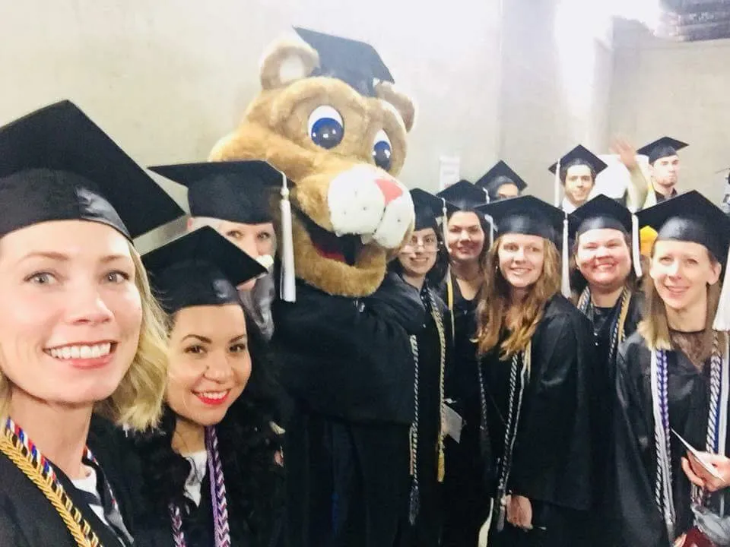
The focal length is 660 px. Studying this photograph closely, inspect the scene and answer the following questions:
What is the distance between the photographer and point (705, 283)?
6.89 ft

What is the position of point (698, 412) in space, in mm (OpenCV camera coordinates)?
(1043, 434, 2051)

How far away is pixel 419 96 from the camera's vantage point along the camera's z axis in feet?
11.4

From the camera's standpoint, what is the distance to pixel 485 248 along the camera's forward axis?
2980 mm

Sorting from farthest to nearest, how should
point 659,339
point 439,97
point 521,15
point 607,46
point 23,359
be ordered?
point 607,46
point 521,15
point 439,97
point 659,339
point 23,359

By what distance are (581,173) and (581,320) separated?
1.90 metres

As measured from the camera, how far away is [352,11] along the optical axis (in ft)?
8.91

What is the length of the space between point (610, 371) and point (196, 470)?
164 centimetres

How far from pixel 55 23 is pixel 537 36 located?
4136 millimetres

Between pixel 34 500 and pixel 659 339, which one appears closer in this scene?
pixel 34 500

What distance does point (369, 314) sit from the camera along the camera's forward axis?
1.99 metres

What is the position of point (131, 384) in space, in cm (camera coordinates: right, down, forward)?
(-43, 21, 121)

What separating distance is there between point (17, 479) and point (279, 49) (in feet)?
4.43

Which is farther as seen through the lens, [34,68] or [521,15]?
[521,15]

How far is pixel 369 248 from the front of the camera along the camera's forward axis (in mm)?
2012

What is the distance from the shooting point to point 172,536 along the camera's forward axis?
132cm

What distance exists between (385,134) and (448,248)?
95 centimetres

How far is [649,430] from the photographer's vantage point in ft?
7.04

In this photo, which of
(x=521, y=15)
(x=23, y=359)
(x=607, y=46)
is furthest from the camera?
(x=607, y=46)

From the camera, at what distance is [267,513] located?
1.50m

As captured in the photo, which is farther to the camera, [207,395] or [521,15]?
[521,15]

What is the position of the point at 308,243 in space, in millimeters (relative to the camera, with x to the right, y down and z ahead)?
(-164, -87, 1903)

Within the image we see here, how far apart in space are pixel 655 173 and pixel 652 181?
75 mm
